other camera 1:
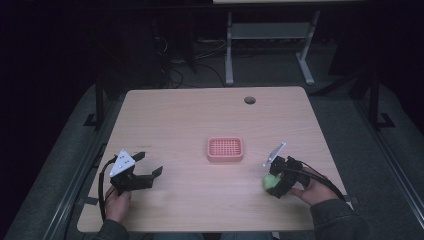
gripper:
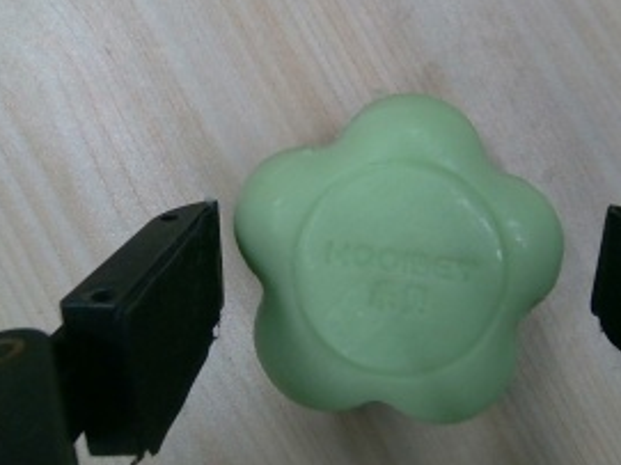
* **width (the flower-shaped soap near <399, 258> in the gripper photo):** 6.2cm
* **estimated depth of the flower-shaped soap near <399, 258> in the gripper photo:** 9.0cm
